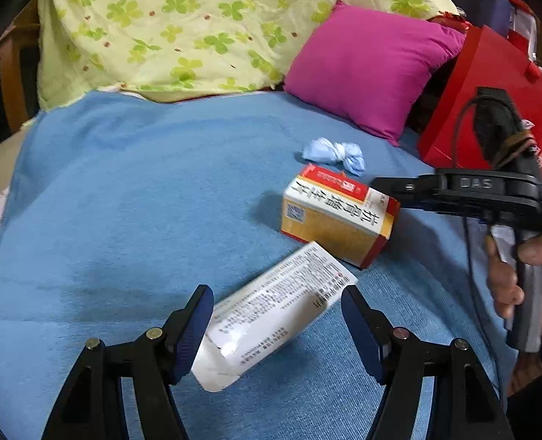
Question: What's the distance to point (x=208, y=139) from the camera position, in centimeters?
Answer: 31.2 cm.

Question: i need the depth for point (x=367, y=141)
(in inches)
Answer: 14.3 in.

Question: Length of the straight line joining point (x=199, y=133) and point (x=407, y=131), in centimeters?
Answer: 51.4 cm.

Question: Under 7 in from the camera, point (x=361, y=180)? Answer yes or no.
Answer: No.

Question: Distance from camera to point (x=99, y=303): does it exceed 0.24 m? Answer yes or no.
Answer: No.

